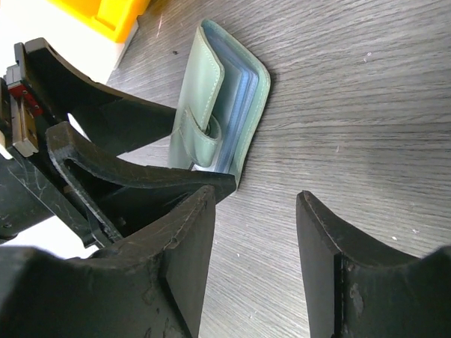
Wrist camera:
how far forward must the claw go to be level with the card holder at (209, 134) approximately 0.068 metres
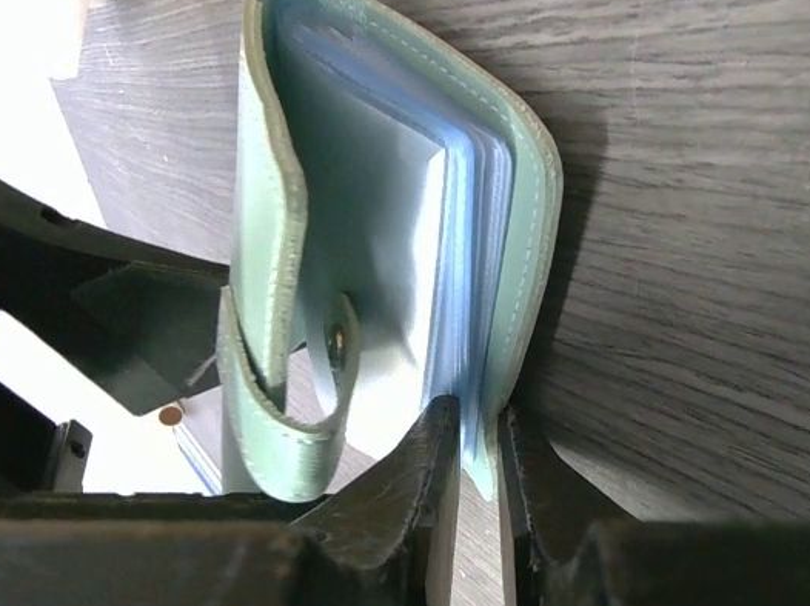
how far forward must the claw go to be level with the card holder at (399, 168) approximately 0.029 metres
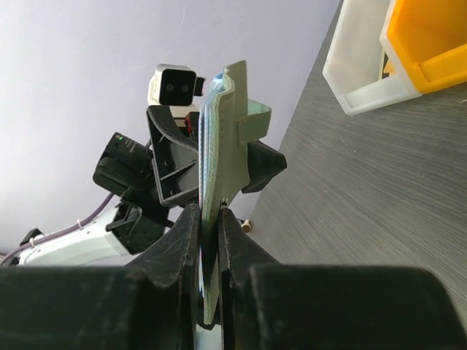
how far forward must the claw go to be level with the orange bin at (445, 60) approximately 0.156 metres
